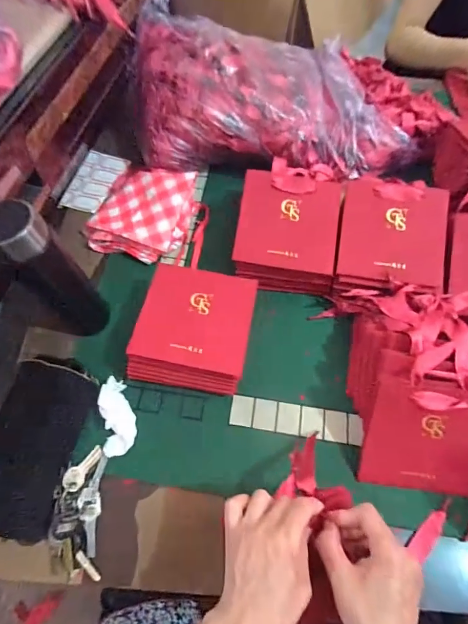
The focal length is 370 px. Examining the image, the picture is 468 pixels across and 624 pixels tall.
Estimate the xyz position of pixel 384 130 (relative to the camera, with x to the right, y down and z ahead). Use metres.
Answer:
(0.258, -0.310, 0.642)

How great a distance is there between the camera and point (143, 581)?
41.3cm

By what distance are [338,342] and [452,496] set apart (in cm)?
22.4

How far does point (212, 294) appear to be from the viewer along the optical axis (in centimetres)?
49.7

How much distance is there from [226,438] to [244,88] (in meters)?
0.515

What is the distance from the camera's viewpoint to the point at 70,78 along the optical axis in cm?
47.1

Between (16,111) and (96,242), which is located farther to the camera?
(96,242)

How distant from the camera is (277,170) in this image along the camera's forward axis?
0.545 metres

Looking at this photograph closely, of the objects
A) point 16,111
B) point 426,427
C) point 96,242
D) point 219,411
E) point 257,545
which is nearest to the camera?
point 257,545

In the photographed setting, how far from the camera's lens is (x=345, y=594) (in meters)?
0.317

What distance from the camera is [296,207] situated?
0.535 meters

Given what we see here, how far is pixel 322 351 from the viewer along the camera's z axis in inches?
21.23

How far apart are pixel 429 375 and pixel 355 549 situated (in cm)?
19.8

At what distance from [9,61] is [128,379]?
0.369 metres

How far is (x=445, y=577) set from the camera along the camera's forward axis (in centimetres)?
43.0

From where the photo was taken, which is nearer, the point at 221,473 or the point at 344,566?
the point at 344,566

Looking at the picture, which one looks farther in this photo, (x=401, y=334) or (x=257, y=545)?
(x=401, y=334)

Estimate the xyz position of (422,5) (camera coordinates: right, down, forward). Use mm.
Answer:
(435, -708, 866)

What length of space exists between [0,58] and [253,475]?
1.706 feet

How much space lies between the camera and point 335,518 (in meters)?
0.370

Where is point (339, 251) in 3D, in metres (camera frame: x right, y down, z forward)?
(0.146, -0.084, 0.521)

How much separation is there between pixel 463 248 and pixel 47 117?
0.561m

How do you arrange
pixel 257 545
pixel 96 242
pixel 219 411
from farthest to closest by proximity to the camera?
pixel 96 242 > pixel 219 411 > pixel 257 545
